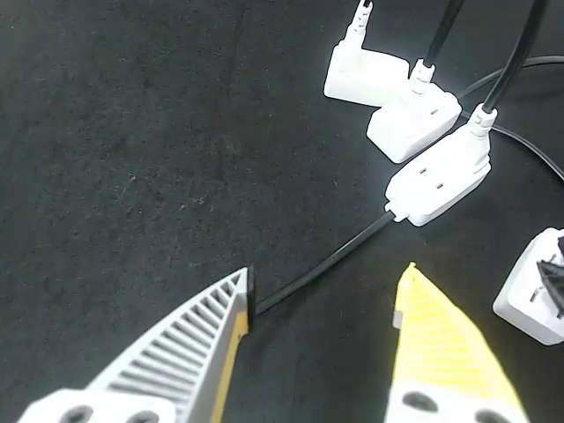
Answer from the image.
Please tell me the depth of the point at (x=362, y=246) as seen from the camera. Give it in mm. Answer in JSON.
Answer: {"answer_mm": 211}
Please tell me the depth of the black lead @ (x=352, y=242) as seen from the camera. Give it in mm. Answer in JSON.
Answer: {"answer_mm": 210}
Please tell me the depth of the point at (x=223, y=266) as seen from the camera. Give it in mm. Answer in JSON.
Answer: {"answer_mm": 206}
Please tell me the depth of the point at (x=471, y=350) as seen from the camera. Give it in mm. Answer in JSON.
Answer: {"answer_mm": 86}
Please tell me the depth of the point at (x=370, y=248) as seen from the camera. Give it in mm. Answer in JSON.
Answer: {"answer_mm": 210}
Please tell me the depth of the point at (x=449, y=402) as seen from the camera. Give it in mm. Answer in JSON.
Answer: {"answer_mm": 72}
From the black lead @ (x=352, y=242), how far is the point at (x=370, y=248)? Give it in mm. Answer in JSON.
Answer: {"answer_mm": 10}
